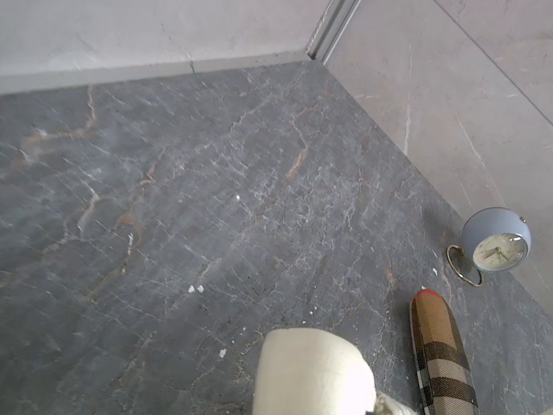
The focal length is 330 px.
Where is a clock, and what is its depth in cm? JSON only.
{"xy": [495, 233], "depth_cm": 44.5}
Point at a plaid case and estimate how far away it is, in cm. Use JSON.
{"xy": [449, 401], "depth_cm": 30.1}
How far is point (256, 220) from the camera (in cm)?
33.6
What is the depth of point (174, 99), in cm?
36.5
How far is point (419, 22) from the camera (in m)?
0.563
